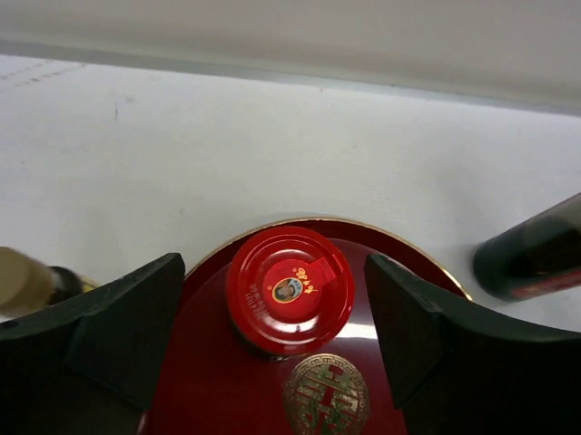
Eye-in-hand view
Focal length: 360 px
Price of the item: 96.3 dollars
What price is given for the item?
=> 96.3 dollars
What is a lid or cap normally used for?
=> It closes a container so the contents stay in.
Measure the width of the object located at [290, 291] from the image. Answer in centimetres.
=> Roughly 6.6 centimetres.
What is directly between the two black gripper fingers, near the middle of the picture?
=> A round red lid or cap
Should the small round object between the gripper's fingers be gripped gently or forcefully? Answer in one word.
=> Gently
